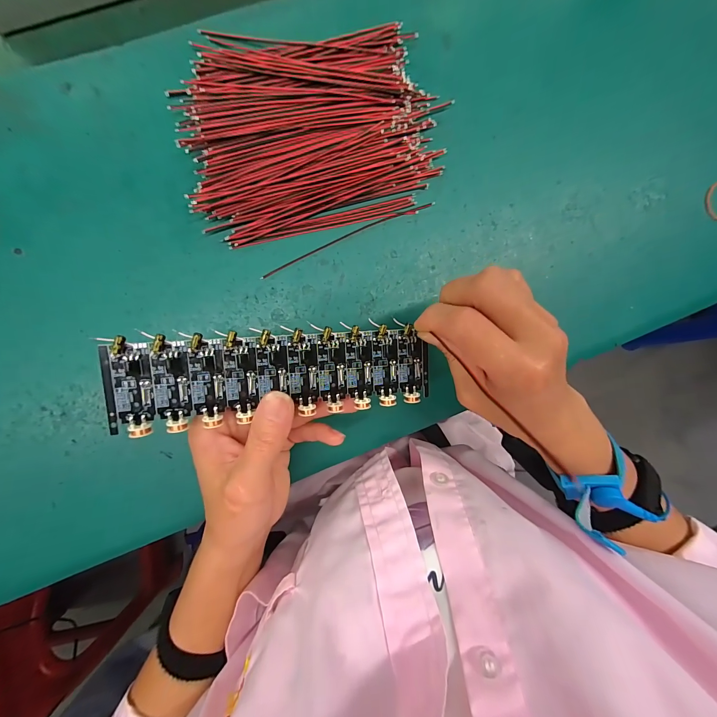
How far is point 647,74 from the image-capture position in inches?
9.76

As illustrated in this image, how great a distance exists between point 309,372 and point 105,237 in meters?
0.162

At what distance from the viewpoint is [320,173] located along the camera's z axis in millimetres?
210

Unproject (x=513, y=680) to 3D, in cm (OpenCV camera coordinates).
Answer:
(6.7, 14.0, 13.7)

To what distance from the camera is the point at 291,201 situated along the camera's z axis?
0.211m

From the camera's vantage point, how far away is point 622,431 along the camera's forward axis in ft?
3.888

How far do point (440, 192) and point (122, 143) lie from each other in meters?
0.212

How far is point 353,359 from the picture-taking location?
0.176 metres

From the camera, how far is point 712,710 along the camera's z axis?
118 millimetres

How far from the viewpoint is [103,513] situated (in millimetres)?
219

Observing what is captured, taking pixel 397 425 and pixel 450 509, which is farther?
pixel 397 425

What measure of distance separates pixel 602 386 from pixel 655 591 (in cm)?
126.8

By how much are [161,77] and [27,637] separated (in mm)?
831

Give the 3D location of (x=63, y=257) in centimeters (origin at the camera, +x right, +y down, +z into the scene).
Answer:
(-18.7, -6.4, 20.0)

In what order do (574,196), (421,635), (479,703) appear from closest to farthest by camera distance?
1. (479,703)
2. (421,635)
3. (574,196)

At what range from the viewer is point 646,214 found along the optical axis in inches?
10.01

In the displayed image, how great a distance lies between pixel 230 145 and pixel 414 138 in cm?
12.1

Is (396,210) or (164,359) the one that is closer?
(164,359)

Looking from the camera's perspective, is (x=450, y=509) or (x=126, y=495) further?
(x=126, y=495)

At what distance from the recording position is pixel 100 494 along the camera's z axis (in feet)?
0.718

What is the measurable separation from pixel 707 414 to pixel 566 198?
1474 millimetres

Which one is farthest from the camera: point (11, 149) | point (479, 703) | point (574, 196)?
point (574, 196)

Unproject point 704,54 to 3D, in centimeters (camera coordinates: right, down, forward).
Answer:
(28.0, -24.7, 25.5)
